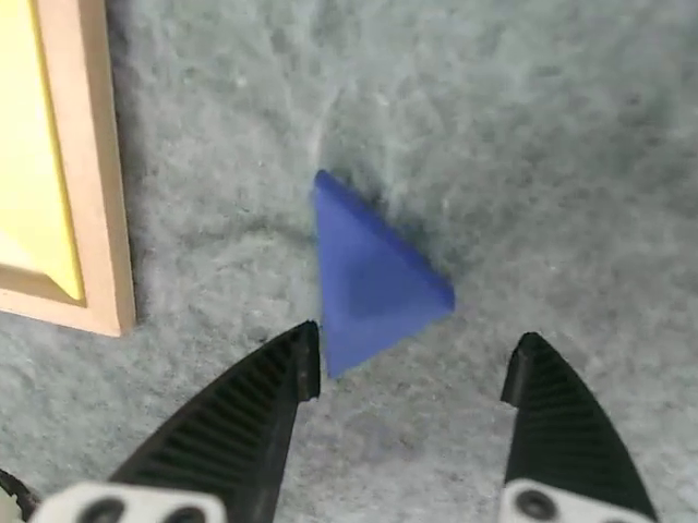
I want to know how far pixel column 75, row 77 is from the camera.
About 109 mm
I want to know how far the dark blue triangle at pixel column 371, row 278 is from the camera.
About 124 mm
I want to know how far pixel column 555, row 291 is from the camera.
About 131 mm
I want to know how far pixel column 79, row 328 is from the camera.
About 154 mm
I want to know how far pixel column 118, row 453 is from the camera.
About 203 mm
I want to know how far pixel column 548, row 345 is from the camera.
About 115 mm
